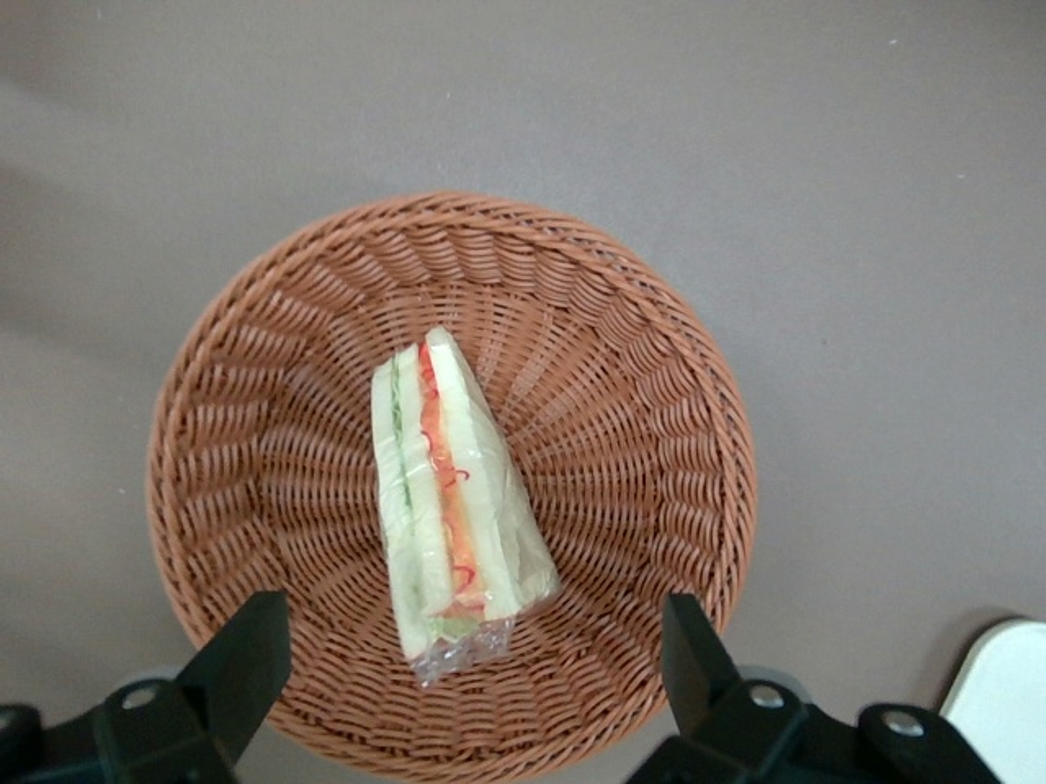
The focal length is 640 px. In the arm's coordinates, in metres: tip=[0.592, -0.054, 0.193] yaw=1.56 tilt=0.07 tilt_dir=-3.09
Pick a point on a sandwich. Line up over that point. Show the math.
Sandwich: pixel (450, 498)
Spot straight below the gripper: (496, 510)
Offset right in the picture ≈ -0.019 m
Offset up in the picture ≈ 0.004 m
Picture right, in the arm's axes = (cos(yaw), sin(yaw)) = (cos(1.56), sin(1.56)) = (0.011, 1.000)
Picture up, in the arm's axes = (-sin(yaw), cos(yaw)) = (-1.000, 0.011)
Move = offset right * picture right + offset up * picture up = -0.019 * (0.011, 1.000) + 0.004 * (-1.000, 0.011) = (-0.004, -0.019) m
Goal = tip + move = (0.592, -0.054) + (-0.004, -0.019) = (0.588, -0.073) m
Distance to move = sqrt((-0.004)^2 + (-0.019)^2) = 0.019 m
Lined up already (within 0.02 m)? 0.019 < 0.02, so yes
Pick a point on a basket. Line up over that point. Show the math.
Basket: pixel (654, 409)
Spot straight below the gripper: (496, 510)
Offset right in the picture ≈ 0.080 m
Offset up in the picture ≈ 0.031 m
Picture right, in the arm's axes = (cos(yaw), sin(yaw)) = (cos(1.56), sin(1.56)) = (0.011, 1.000)
Picture up, in the arm's axes = (-sin(yaw), cos(yaw)) = (-1.000, 0.011)
Move = offset right * picture right + offset up * picture up = 0.080 * (0.011, 1.000) + 0.031 * (-1.000, 0.011) = (-0.030, 0.080) m
Goal = tip + move = (0.592, -0.054) + (-0.030, 0.080) = (0.562, 0.026) m
Distance to move = sqrt((-0.030)^2 + 0.080^2) = 0.085 m
Lined up already (within 0.02 m)? 0.085 >= 0.02, so no
